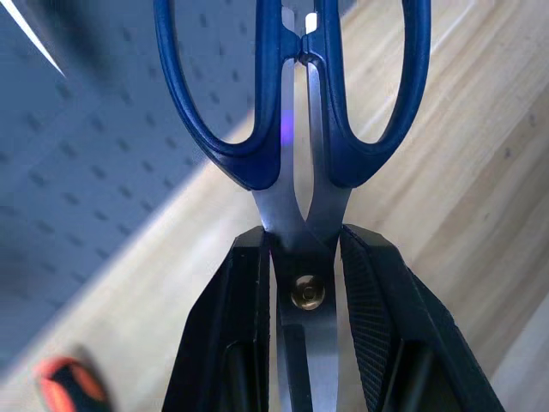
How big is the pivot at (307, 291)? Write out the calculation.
Real size ~ 1.0 cm
Edge pixels: (307, 275), (307, 310)
Size in pixels = 310 - 275 = 35 px
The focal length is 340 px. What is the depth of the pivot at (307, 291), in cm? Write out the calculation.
Distance from the camera = focal length * real size / size in pixels = 340 * 1.0 / 35 = 9.7 cm
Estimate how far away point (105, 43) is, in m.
0.191
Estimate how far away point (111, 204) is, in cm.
24.8
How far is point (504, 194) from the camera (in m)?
0.194
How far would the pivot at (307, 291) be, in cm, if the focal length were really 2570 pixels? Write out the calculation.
Distance from the camera = focal length * real size / size in pixels = 2570 * 1.0 / 35 = 73.4 cm
